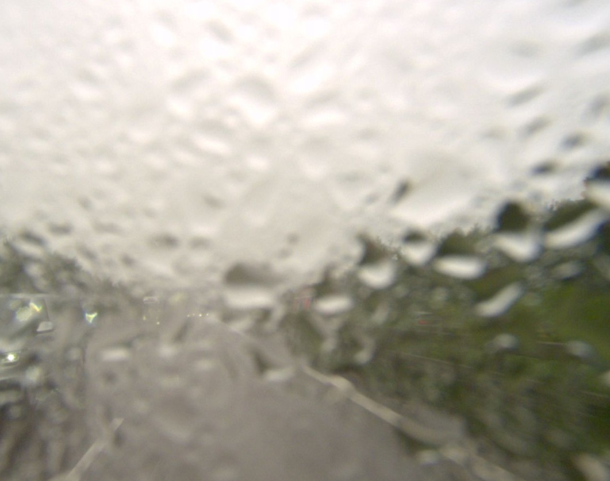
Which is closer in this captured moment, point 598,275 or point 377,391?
point 377,391

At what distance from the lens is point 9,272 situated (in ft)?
160

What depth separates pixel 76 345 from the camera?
9986mm

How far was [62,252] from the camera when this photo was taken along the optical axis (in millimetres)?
71518

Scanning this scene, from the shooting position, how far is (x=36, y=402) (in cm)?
735

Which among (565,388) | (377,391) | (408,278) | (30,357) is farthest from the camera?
(408,278)

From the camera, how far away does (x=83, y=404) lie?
8457mm

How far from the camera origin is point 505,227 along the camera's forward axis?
5797 cm

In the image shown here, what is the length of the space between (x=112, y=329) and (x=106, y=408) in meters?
11.1

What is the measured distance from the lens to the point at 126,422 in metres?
6.79

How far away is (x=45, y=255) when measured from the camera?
58.3 meters

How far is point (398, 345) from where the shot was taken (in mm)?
10049

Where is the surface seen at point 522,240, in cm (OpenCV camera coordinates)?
(1872, 60, 5310)

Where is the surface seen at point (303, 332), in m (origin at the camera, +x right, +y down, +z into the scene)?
(-0.24, 3.42, 19.13)

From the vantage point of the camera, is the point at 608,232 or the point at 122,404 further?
the point at 608,232

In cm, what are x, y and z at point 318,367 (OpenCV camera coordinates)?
(21, 347, 1416)

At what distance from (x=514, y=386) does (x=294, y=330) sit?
15708 mm

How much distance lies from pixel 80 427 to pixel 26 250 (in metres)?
58.0

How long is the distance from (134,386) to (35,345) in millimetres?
3554

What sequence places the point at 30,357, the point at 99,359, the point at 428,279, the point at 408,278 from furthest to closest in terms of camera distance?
the point at 408,278 > the point at 428,279 > the point at 99,359 > the point at 30,357

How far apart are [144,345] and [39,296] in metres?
40.9

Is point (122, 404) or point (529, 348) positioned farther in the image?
point (529, 348)

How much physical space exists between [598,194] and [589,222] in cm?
293
